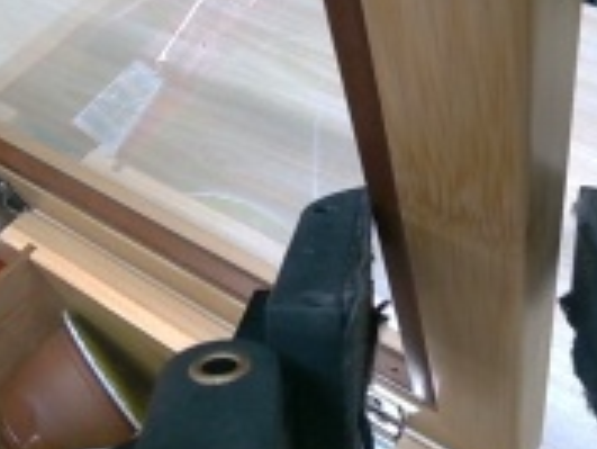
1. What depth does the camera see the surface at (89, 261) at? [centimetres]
That's 21.6 centimetres.
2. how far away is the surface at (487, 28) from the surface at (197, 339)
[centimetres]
About 14.2 centimetres apart.
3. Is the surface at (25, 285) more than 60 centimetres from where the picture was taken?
No.
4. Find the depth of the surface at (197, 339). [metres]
That's 0.192 metres.
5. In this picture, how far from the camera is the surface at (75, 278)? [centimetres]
21.3 centimetres.
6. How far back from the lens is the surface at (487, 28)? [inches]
2.6 inches, roughly.
